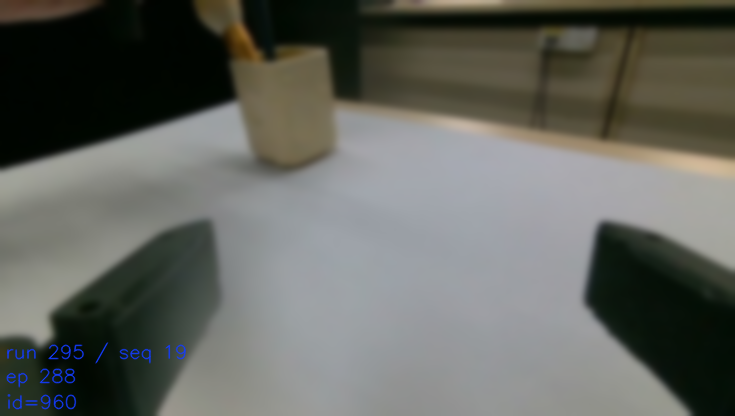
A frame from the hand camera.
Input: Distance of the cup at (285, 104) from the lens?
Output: Roughly 36.0 centimetres.
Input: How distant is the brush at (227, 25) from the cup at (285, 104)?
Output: Roughly 9.6 centimetres.
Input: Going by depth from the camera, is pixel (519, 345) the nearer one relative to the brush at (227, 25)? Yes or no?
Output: Yes.
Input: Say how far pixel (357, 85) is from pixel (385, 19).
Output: Roughly 25.5 centimetres.
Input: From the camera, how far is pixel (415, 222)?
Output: Roughly 29.2 centimetres.
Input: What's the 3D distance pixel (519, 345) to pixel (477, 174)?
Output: Roughly 19.7 centimetres.
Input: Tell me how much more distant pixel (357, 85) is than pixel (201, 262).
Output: Roughly 135.3 centimetres.
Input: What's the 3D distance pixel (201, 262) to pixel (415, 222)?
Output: Roughly 22.5 centimetres.
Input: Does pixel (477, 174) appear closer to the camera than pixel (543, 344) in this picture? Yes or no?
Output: No.
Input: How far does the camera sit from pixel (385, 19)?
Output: Roughly 127.3 centimetres.
